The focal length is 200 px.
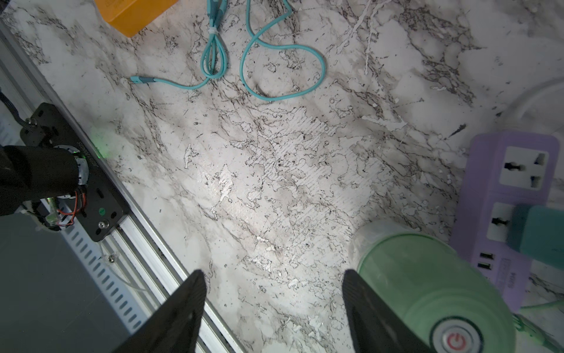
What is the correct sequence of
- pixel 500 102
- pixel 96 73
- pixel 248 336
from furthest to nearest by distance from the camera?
pixel 96 73 → pixel 248 336 → pixel 500 102

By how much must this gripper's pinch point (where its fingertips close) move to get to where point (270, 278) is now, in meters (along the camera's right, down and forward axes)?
(-0.006, 0.079, 0.160)

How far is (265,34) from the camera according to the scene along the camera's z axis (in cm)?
24.5

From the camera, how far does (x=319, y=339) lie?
248 millimetres

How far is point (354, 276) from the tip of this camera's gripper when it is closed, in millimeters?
36

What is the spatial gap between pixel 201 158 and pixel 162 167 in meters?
0.059

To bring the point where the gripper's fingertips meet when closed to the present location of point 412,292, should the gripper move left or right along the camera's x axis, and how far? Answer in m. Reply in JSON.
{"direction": "right", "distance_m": 0.087}

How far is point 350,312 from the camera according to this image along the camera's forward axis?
0.090m

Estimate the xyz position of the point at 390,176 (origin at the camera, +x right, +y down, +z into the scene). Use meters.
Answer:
(0.134, 0.006, 0.228)

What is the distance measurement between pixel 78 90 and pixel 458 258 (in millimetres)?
477

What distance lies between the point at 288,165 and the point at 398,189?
5.13 inches

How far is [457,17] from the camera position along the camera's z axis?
0.212 metres

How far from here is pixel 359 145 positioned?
0.761ft

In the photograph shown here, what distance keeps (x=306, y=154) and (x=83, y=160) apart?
0.310 meters

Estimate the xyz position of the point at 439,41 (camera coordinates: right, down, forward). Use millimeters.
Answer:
(180, -132, 216)

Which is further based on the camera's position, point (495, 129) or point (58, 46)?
point (58, 46)

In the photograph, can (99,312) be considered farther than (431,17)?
Yes

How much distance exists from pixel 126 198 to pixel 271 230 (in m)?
0.215

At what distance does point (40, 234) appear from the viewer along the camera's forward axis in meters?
0.310

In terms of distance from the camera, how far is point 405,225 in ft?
0.691

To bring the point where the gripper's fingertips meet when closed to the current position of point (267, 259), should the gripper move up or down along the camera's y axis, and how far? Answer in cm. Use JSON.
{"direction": "down", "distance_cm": 5.6}

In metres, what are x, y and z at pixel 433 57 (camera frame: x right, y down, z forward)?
(0.175, -0.117, 0.217)

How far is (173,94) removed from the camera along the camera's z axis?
0.268 metres

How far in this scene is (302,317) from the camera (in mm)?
250

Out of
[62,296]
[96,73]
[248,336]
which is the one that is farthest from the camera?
[62,296]

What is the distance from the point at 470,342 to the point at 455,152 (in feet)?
0.563

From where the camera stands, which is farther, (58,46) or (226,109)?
(58,46)
